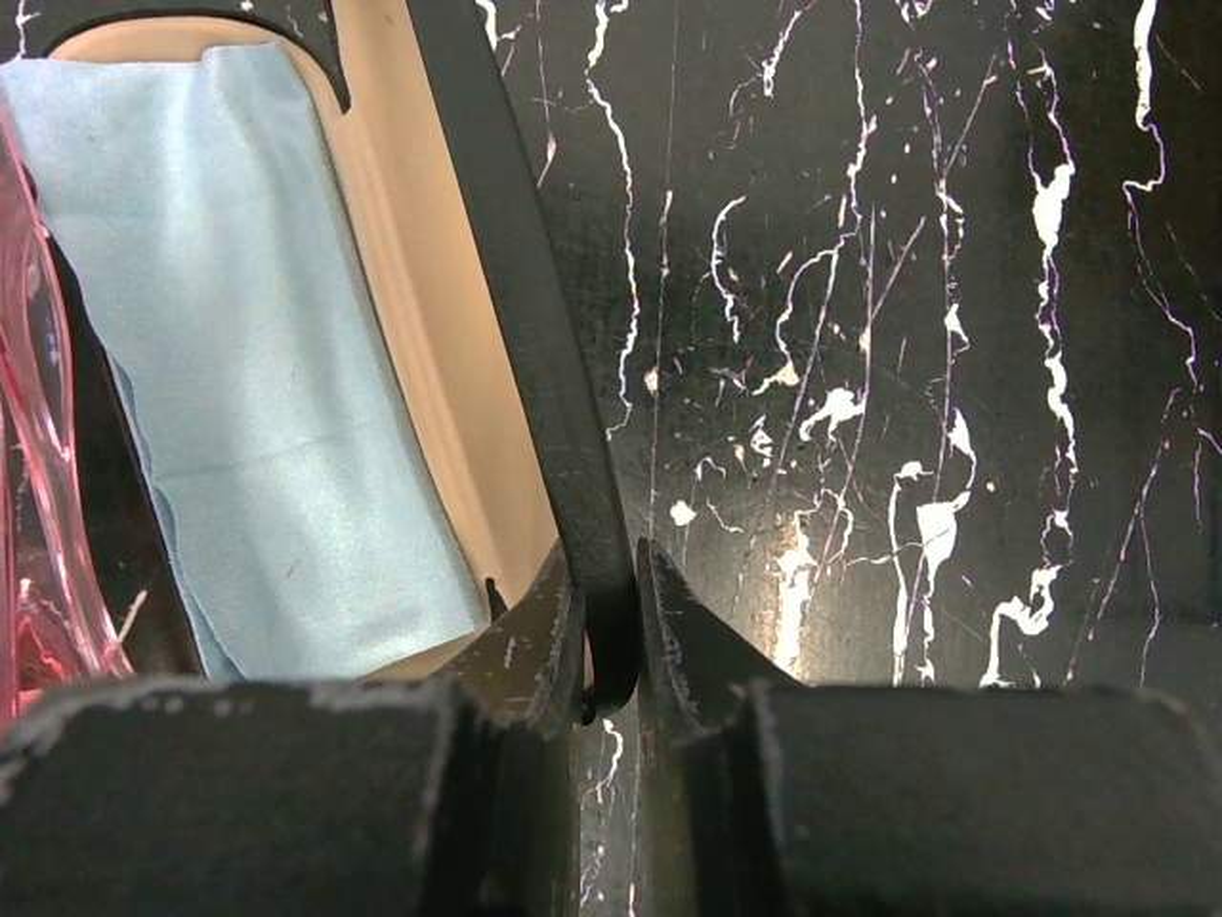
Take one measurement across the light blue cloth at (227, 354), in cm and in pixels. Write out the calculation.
True size ≈ 5.7 cm
Endpoints: (121, 391), (370, 306)
Size in pixels = sqrt((370 - 121)^2 + (391 - 306)^2) = 263 px
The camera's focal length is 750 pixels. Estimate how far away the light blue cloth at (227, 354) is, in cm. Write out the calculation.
Depth = focal length * true size / size in pixels = 750 * 5.7 / 263 = 16.3 cm
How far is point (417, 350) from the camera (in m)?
0.166
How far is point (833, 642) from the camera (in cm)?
21.3
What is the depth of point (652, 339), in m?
0.199
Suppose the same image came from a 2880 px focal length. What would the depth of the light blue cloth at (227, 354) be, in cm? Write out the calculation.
Depth = focal length * true size / size in pixels = 2880 * 5.7 / 263 = 62.4 cm
